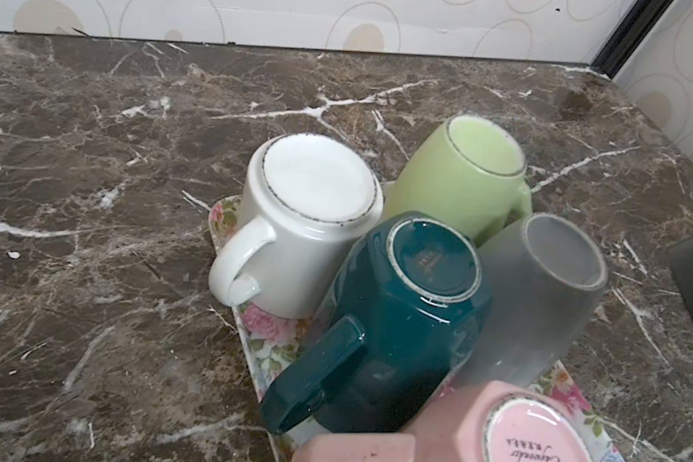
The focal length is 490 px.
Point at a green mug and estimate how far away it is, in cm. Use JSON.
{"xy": [466, 176], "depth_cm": 29.8}
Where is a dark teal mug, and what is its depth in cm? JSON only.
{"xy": [396, 329], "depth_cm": 21.5}
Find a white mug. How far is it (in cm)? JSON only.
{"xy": [306, 221], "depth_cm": 26.3}
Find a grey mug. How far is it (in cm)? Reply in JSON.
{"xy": [534, 299], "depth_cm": 26.1}
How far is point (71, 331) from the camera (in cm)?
27.8
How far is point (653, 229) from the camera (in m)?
0.51
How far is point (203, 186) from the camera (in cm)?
37.2
